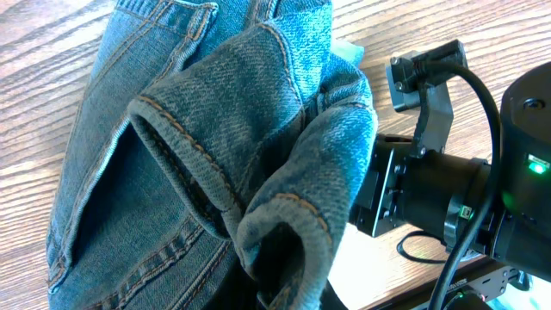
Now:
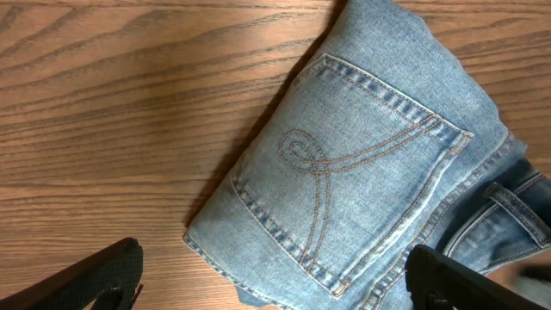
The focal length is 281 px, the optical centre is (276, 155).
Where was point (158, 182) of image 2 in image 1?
[32, 169]
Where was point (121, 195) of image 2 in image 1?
out of view
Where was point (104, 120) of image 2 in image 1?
out of view
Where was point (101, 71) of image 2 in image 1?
out of view
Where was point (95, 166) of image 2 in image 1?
out of view
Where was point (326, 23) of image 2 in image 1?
out of view
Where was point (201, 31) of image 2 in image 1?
[0, 8]
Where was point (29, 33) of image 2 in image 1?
out of view
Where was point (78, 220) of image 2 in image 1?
out of view
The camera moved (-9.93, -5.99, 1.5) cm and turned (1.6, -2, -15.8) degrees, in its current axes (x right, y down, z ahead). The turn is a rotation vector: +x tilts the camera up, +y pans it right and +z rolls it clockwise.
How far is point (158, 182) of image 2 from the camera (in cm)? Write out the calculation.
In image 1: (32, 169)
Lens distortion: small
Without the rotation = (32, 169) rotated by (-1.6, 2, 15.8) degrees = (53, 113)
Parallax in x = 53 - 158 = -105 px
Pixels from centre = 53 - 276 = -223 px
Depth = (focal length * move right - pixels from centre * move ahead) / parallax = (281 * (-9.93) - (-223) * 1.5) / (-105) = (-2790.33 - (-334.5)) / (-105) = -2455.83 / (-105) = 23.4 cm
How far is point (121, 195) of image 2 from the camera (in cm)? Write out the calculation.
In image 1: out of view, so can't triangulate
Depth by eye ≈ 22.7 cm
